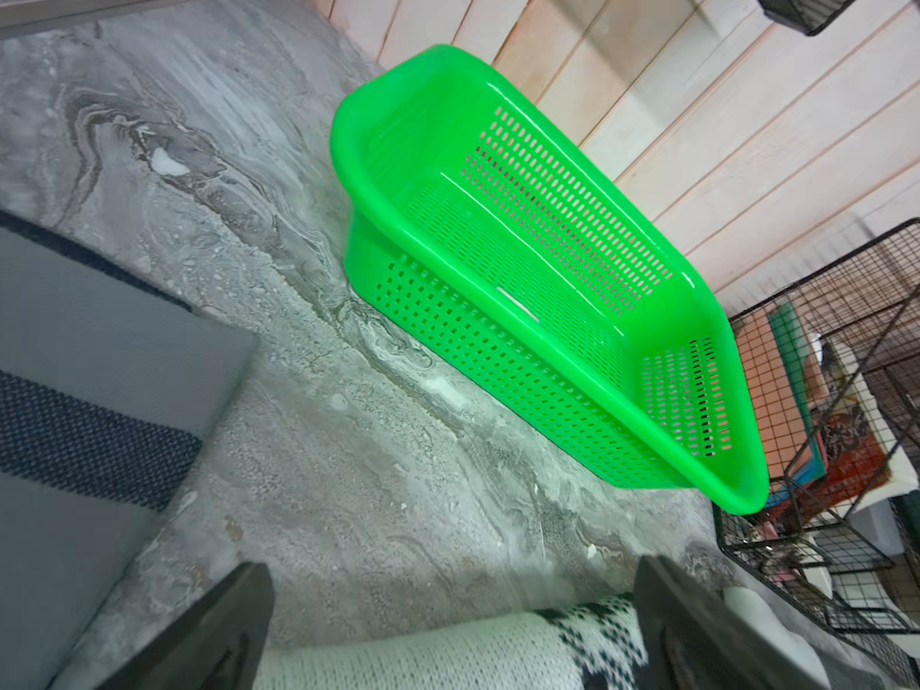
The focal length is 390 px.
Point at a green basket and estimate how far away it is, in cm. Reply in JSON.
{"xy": [503, 255], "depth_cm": 39.6}
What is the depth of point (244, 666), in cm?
8.2
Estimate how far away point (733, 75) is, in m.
0.403
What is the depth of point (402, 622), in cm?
20.0
